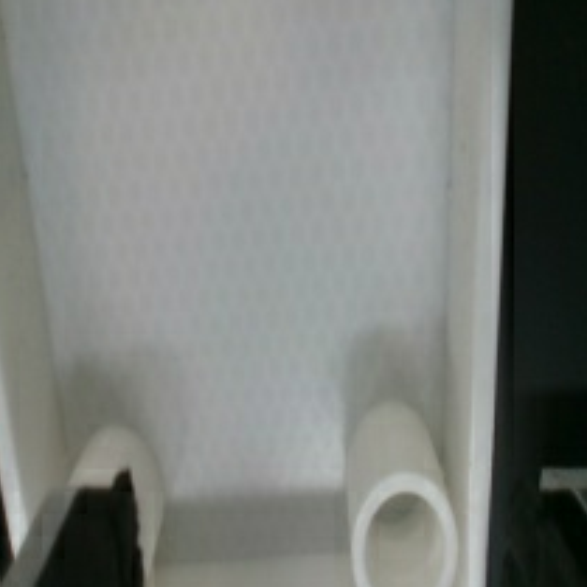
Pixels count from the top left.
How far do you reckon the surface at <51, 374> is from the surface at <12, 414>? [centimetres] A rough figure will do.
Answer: 2 centimetres.
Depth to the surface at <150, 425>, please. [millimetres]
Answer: 163 millimetres.
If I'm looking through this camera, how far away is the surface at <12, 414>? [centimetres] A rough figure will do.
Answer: 14 centimetres.
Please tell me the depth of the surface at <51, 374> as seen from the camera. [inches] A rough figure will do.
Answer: 6 inches.
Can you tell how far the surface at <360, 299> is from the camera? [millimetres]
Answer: 151 millimetres.
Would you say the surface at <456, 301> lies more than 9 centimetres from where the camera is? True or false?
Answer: True.
